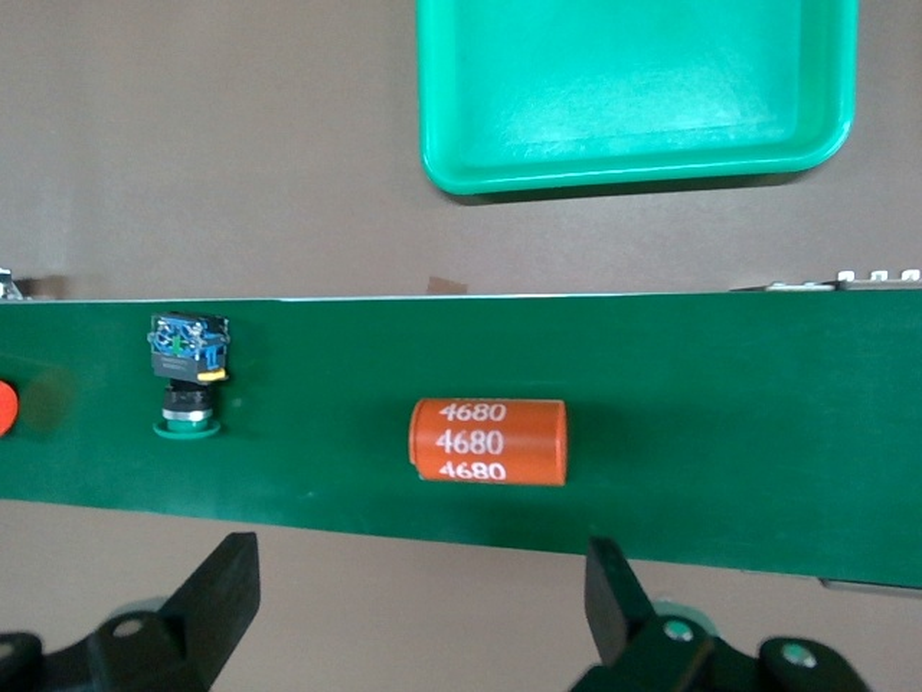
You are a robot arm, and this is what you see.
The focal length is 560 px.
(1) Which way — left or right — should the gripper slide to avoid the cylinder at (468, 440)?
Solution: left
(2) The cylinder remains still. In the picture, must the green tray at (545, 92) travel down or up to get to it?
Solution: down
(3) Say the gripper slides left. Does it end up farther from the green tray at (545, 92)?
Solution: Yes
